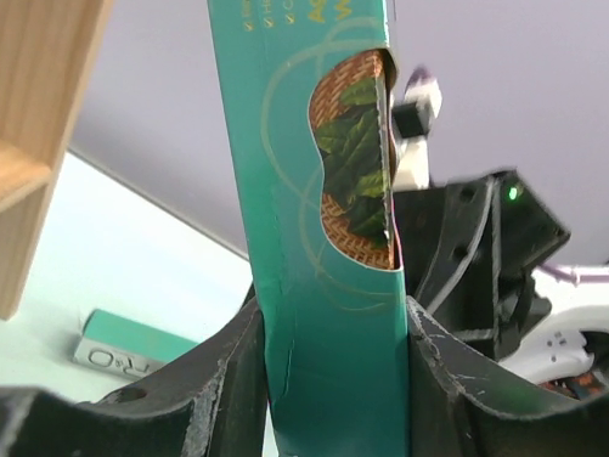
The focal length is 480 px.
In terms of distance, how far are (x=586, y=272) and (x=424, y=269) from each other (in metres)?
0.293

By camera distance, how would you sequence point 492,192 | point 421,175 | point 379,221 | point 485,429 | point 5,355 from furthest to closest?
1. point 5,355
2. point 421,175
3. point 492,192
4. point 379,221
5. point 485,429

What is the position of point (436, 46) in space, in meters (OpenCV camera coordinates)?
(0.182, -0.249, 0.647)

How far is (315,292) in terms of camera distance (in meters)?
0.118

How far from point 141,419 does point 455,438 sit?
0.162 ft

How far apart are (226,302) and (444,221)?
519 millimetres

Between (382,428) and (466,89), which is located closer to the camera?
(382,428)

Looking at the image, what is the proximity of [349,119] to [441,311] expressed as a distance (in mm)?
145

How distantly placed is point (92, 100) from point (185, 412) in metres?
0.822

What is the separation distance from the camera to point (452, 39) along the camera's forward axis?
0.638 metres

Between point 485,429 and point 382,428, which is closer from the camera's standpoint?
point 485,429

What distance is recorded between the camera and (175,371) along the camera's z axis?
3.52 inches

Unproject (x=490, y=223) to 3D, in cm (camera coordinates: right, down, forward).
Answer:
(9.7, -0.3, 24.1)

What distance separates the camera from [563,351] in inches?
18.83

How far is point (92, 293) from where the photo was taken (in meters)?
0.599

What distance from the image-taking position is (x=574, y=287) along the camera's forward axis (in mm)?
409

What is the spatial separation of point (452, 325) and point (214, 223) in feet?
2.204

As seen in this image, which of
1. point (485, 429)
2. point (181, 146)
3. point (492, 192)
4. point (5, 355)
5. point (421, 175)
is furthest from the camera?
point (181, 146)

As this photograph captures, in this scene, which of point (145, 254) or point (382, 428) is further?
point (145, 254)

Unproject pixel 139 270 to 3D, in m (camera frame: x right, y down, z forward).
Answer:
(-0.225, 0.058, 0.664)

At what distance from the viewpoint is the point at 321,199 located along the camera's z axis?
113mm

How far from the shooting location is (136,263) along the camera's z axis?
67.3 cm

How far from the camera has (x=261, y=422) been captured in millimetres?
129
